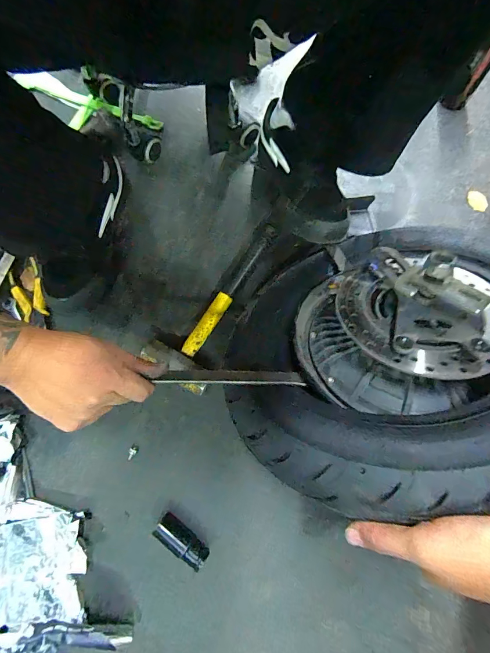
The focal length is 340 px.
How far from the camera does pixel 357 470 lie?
0.271 m

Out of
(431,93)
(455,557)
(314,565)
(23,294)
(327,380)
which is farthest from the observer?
(23,294)

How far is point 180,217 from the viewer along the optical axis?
61.9 centimetres

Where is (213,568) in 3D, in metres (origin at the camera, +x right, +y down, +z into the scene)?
(-0.043, 0.335, 0.466)

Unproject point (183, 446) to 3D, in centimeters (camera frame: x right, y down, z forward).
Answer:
(-9.2, 18.1, 50.6)

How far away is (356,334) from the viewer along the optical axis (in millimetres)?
349

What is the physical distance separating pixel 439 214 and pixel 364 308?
389 mm

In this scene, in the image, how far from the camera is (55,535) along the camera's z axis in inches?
17.81

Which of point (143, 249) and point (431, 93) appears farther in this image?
point (143, 249)

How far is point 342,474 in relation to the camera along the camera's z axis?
275 millimetres

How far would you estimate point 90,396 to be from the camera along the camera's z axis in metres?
0.304

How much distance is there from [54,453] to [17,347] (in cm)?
27.0

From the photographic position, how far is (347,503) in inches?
10.89

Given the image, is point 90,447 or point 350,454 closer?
point 350,454

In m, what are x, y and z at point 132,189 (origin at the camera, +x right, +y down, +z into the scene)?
(-0.203, -0.247, 0.608)

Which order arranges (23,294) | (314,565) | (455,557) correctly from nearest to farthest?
(455,557)
(314,565)
(23,294)

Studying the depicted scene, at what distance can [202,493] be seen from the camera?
494 millimetres

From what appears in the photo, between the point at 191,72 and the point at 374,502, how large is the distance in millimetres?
570

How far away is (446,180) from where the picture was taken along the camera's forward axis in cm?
64.2

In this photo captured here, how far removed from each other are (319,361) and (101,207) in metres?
0.417

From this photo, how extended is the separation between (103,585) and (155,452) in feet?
0.582

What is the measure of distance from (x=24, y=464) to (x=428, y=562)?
1.665ft
